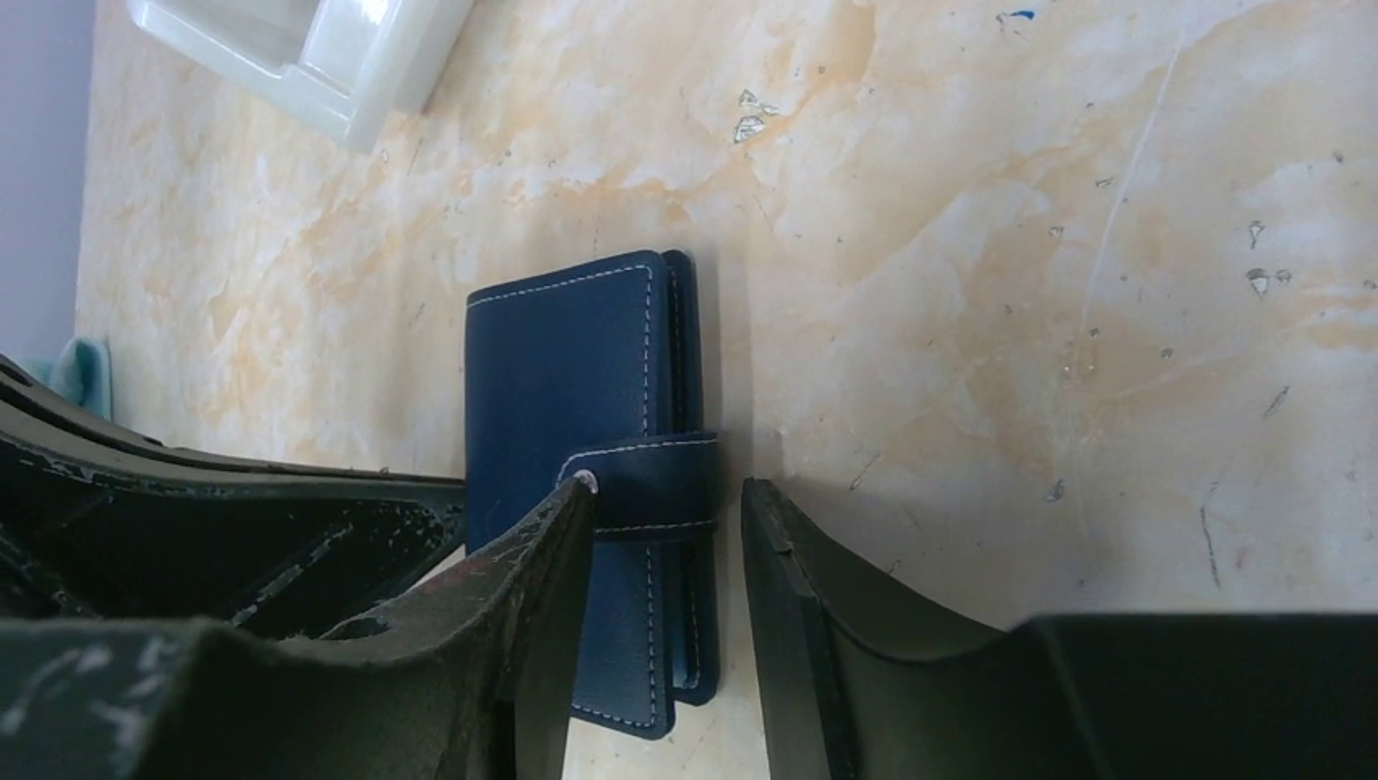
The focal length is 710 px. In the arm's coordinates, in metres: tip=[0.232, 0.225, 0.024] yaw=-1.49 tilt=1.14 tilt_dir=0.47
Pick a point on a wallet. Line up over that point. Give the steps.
Wallet: pixel (580, 333)
Spot straight below the gripper: (670, 491)
Error right in the picture ≈ -0.025 m
Error up in the picture ≈ 0.036 m
Picture right, in the arm's axes = (cos(yaw), sin(yaw)) = (cos(-1.49), sin(-1.49)) = (0.081, -0.997)
Picture up, in the arm's axes = (-sin(yaw), cos(yaw)) = (0.997, 0.081)
Move = error right * picture right + error up * picture up = -0.025 * (0.081, -0.997) + 0.036 * (0.997, 0.081) = (0.034, 0.028) m
Goal = tip + move = (0.232, 0.225) + (0.034, 0.028) = (0.266, 0.253) m
Distance to move = sqrt(0.034^2 + 0.028^2) = 0.044 m
Lined up already (within 0.02 m)? 0.044 >= 0.02, so no
